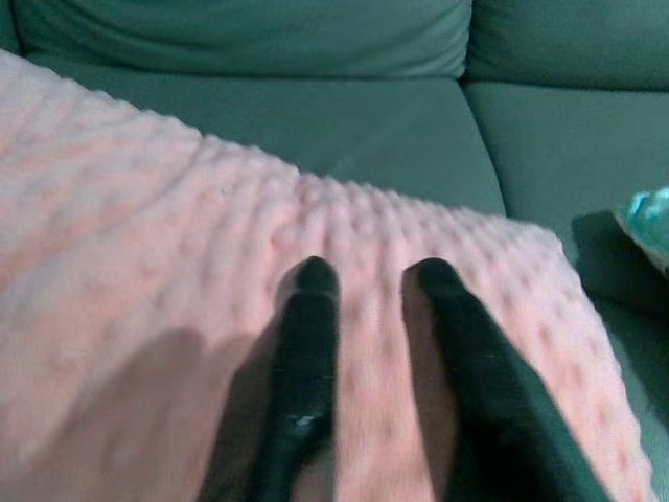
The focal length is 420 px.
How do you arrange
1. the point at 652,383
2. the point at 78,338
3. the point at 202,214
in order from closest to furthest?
the point at 78,338, the point at 202,214, the point at 652,383

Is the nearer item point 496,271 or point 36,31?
point 496,271

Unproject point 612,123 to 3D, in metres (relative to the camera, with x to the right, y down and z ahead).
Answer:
(0.304, -0.140, 0.463)

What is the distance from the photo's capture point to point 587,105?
1.595 ft

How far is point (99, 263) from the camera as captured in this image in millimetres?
155

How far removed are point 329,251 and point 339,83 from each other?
1.105ft

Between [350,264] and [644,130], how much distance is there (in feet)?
1.48

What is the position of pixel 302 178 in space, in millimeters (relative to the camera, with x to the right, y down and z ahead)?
(-19, -41, 240)

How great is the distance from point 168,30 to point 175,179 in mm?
320

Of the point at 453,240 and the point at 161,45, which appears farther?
the point at 161,45

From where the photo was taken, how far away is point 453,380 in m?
0.07

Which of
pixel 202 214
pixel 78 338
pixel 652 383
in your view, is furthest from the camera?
pixel 652 383

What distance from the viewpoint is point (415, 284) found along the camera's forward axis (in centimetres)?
9.4

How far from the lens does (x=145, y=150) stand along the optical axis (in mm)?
198

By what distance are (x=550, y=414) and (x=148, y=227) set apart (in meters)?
0.16

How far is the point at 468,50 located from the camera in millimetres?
516

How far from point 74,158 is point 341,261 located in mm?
116

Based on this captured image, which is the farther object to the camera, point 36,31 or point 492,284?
point 36,31

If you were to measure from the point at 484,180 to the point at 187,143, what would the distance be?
27.4 centimetres

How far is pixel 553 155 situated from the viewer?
428mm

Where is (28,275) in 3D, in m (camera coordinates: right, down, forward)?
(-0.106, 0.009, 0.145)

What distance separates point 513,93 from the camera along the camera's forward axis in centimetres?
49.6

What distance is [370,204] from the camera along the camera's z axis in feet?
0.75
